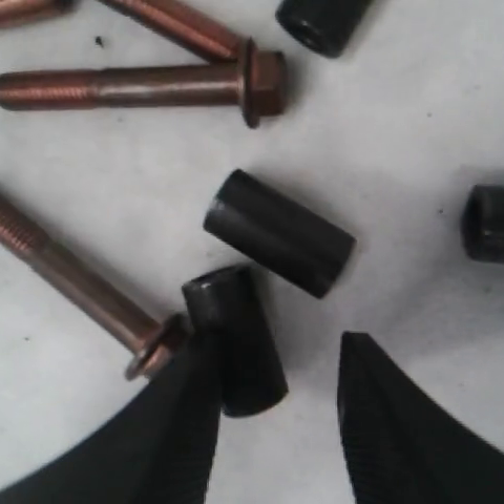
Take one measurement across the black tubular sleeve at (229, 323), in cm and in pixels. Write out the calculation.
Physical size: about 3.5 cm
Edges: (213, 271), (258, 413)
Size in pixels = sqrt((258 - 213)^2 + (413 - 271)^2) = 149 px
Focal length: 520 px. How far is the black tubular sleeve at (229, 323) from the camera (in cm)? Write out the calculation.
Depth = focal length * physical size / size in pixels = 520 * 3.5 / 149 = 12.2 cm
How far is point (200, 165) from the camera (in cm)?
13.7
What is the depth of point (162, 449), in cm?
7.1
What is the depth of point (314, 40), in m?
0.121
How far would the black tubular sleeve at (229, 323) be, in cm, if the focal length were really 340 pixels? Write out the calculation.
Depth = focal length * physical size / size in pixels = 340 * 3.5 / 149 = 8.0 cm
